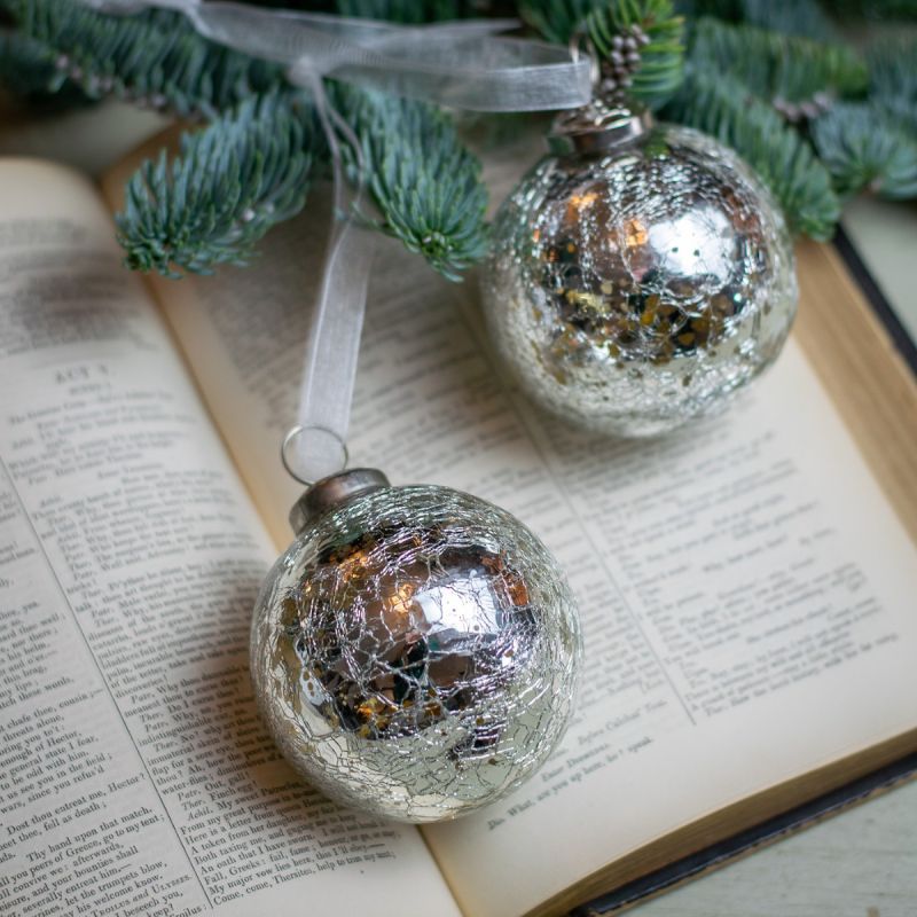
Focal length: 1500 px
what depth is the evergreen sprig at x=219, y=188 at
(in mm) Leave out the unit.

352

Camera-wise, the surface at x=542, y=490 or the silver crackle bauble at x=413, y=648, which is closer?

silver crackle bauble at x=413, y=648

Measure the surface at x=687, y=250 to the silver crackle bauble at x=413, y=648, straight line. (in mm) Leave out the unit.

107

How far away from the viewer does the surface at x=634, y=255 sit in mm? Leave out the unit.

330

